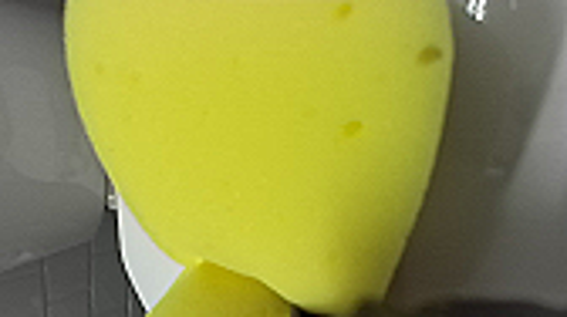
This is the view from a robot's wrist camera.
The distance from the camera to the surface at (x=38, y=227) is 40 cm.
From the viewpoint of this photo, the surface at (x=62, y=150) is 39 cm away.
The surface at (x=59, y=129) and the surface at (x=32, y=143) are 3 cm apart.
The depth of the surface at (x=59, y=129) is 39 cm.
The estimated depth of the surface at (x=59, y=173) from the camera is 40 cm.
